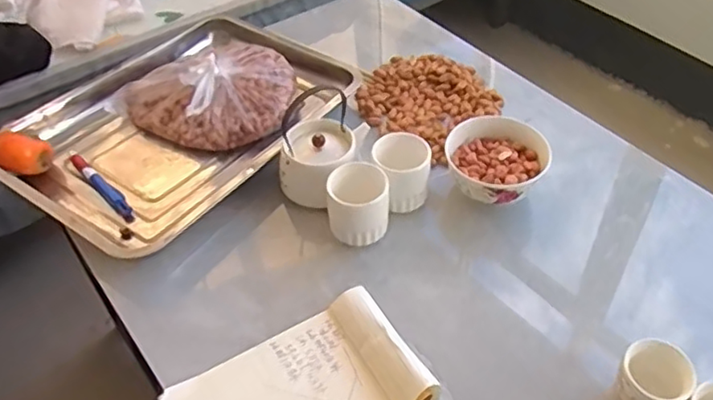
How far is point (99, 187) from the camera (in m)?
0.687
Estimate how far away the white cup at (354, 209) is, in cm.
64.6
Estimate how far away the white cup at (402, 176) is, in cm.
67.3
